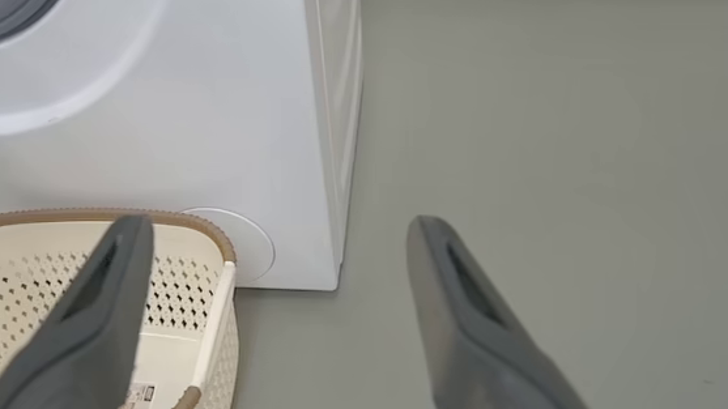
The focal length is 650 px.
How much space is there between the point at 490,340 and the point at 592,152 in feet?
2.627

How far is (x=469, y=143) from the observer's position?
864mm

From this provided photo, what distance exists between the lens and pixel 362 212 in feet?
2.537

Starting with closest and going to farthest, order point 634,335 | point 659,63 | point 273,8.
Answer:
point 273,8, point 634,335, point 659,63

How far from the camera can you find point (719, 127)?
0.860m

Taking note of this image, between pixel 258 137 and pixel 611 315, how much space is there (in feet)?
1.244

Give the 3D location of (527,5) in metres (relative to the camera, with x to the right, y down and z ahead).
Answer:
(0.273, -0.340, 1.141)

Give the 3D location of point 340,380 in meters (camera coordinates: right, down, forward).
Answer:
(-0.024, 0.164, 0.608)

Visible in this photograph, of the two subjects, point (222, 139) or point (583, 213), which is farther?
point (583, 213)

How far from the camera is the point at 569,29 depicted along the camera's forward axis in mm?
1068

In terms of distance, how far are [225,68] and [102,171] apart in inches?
6.74

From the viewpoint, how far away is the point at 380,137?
0.881m

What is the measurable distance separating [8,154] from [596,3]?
3.151ft

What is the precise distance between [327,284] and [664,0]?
0.812 metres

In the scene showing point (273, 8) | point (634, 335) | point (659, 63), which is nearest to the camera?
point (273, 8)

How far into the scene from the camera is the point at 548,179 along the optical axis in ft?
2.641

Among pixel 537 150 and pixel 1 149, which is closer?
pixel 1 149

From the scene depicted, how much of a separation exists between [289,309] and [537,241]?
0.911ft

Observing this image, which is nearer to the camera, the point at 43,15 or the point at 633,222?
the point at 43,15

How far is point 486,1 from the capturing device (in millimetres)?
1160

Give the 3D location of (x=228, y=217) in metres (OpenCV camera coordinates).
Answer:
(-0.127, 0.012, 0.585)

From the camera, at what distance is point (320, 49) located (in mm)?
514

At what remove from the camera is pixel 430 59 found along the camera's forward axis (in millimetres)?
1029
